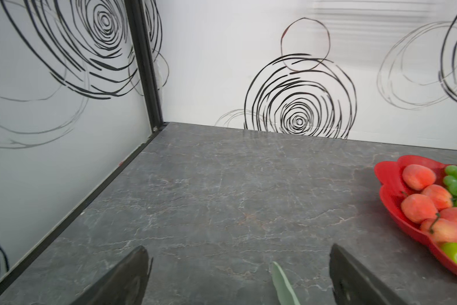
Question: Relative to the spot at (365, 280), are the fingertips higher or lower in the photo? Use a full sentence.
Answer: The fingertips are higher in the photo.

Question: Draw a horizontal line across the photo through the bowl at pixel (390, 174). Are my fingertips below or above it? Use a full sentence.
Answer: The fingertips appear below the bowl at pixel (390, 174) in the photo.

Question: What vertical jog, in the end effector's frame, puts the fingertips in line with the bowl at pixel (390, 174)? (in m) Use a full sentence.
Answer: The up/down offset of the bowl at pixel (390, 174) from the tool axis, in gripper coordinates, is 0.120 m down.

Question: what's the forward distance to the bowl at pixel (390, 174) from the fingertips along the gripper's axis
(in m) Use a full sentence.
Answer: The approach-axis offset between the TCP and the bowl at pixel (390, 174) is 0.227 m.

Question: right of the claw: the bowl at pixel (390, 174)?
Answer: Yes.

